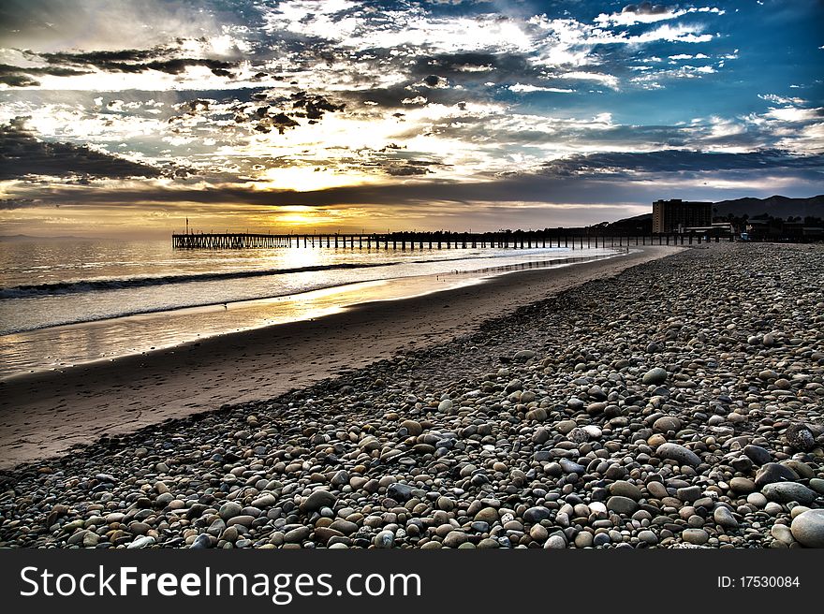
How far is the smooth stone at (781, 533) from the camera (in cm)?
292.2
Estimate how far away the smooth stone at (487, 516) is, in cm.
334.4
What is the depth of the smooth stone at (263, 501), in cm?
379.7
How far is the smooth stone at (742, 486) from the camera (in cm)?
343.6
